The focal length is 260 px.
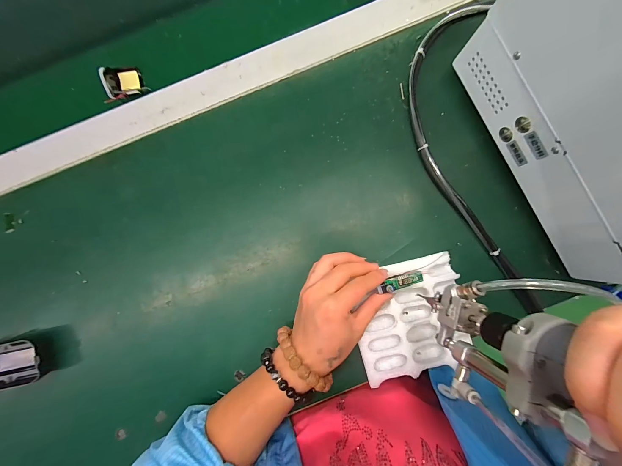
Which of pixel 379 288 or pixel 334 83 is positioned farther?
pixel 334 83

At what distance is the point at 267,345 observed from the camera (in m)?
0.314

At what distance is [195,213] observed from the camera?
0.332 metres

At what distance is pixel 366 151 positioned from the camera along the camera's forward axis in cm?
33.6

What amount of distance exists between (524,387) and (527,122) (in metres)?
0.264

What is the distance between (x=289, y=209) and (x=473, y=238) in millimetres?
235

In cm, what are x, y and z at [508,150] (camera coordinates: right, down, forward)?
(23.3, -9.7, 30.7)

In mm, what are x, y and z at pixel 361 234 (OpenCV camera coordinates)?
(64, 2, 334)

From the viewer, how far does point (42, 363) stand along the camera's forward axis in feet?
1.033

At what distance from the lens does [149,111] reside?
336 mm

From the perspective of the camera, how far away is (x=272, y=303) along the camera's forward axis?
32.6cm

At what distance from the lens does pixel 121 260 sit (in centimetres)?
33.8

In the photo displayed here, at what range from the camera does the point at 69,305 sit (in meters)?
0.335

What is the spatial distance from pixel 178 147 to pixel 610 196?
46.0 cm

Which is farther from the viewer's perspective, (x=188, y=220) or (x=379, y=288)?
(x=188, y=220)

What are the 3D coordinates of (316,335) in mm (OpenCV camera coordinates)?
(6, 101, 257)

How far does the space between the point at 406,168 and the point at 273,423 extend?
1.073ft

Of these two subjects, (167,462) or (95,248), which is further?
(95,248)

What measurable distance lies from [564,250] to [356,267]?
241 mm

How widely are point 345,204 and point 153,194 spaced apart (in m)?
0.241

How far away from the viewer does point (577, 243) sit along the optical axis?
0.281 metres
